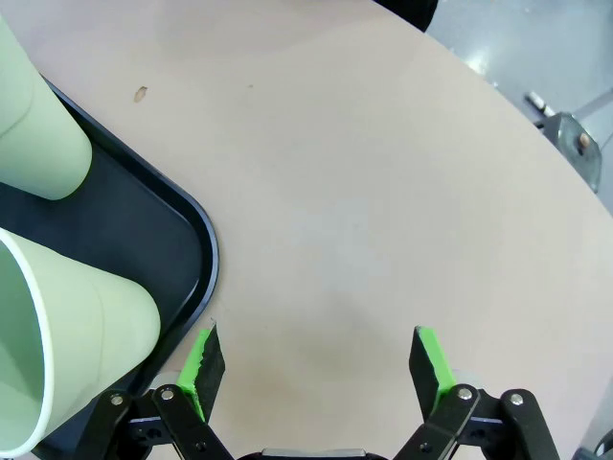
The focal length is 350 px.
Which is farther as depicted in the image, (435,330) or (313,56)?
(313,56)

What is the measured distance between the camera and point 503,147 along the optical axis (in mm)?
298

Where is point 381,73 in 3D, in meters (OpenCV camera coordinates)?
(0.069, -0.154, 0.293)

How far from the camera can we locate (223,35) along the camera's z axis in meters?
0.282

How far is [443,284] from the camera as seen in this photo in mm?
267

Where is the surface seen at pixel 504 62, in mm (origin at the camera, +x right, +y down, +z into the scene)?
(1083, -976, 1531)

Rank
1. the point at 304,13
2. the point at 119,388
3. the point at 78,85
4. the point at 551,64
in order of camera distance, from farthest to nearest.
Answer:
the point at 551,64 > the point at 304,13 > the point at 78,85 > the point at 119,388

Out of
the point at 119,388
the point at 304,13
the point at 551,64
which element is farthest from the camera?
the point at 551,64

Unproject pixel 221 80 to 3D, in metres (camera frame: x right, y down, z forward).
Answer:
(-0.074, -0.137, 0.273)

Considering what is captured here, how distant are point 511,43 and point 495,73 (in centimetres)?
35.6

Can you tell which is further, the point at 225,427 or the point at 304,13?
the point at 304,13

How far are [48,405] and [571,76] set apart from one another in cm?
260.8

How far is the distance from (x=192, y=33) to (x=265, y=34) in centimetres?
7.0

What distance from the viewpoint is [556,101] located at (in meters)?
1.541

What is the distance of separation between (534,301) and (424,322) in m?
0.122

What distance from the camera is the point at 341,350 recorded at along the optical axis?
0.815 feet

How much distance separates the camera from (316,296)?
0.253 meters

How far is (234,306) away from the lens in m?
0.245

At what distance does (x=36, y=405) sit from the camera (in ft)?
0.386

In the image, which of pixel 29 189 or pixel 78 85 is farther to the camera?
pixel 78 85

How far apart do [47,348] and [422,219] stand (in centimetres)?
26.3

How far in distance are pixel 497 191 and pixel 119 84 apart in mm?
361

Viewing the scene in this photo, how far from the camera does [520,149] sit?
30.1 cm
